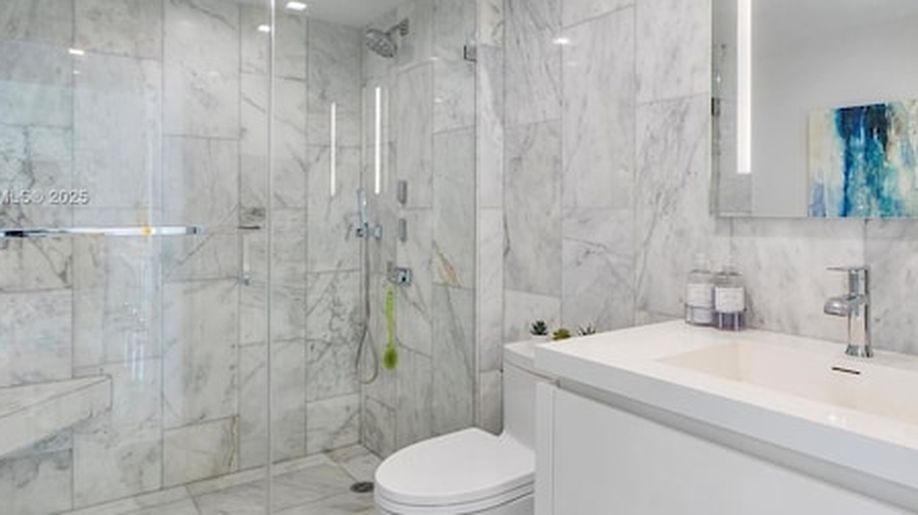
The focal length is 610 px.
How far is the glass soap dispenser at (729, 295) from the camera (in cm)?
161.5
